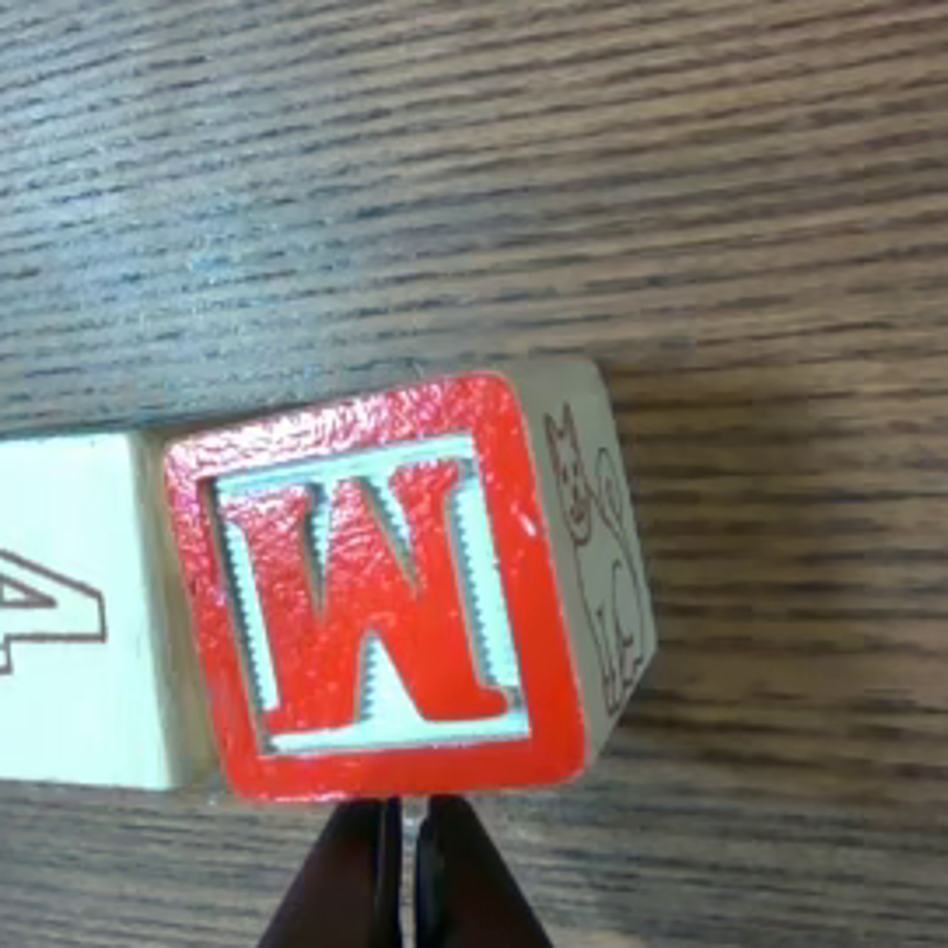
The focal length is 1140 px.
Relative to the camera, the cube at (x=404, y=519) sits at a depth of 0.081m.
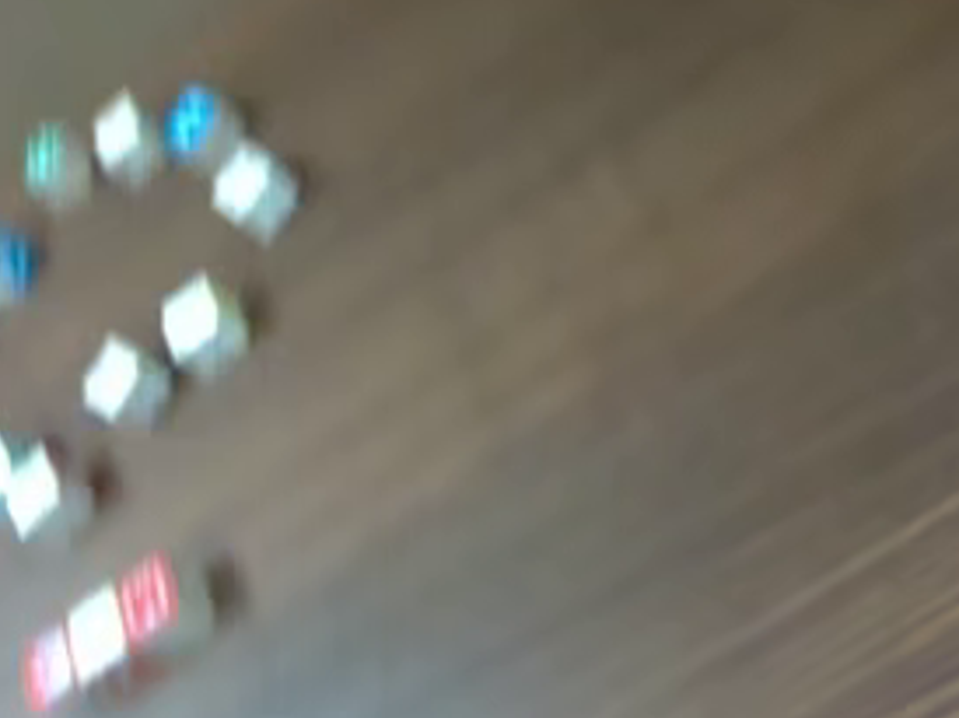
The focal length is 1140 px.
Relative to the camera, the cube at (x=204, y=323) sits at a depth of 0.584m.
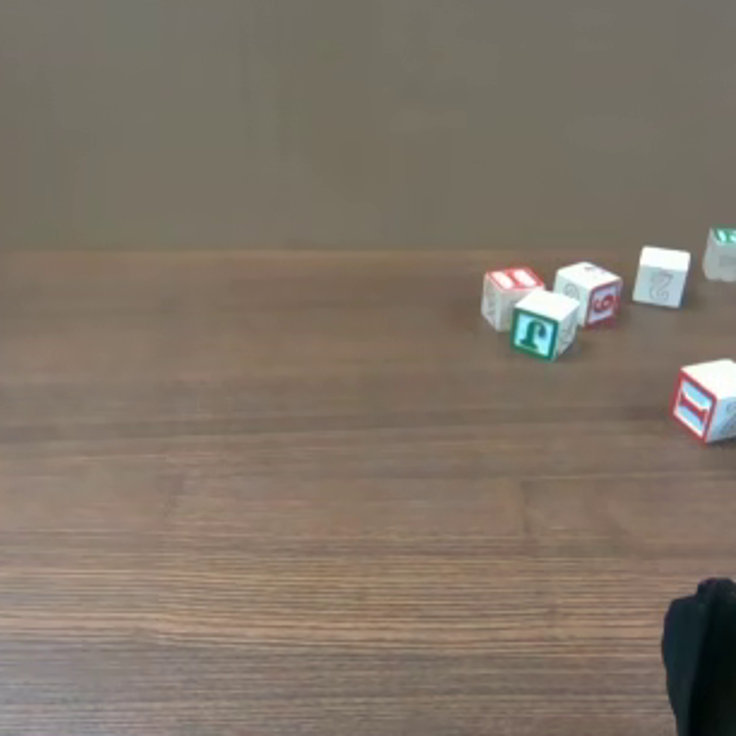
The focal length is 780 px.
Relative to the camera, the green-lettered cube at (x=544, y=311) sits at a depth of 0.460m.
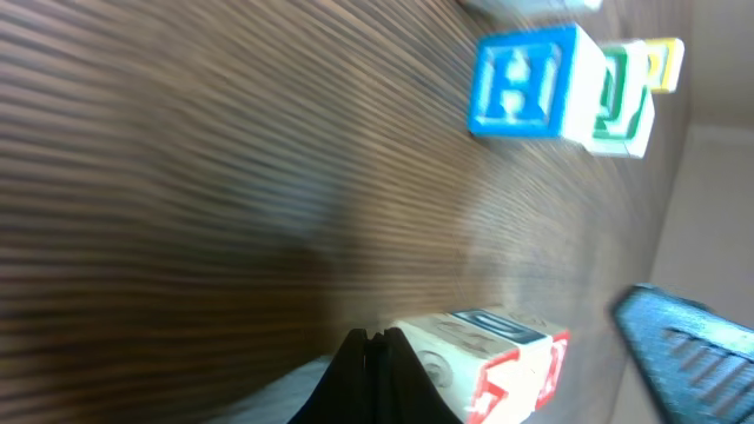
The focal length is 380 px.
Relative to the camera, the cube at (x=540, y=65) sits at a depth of 0.108m.
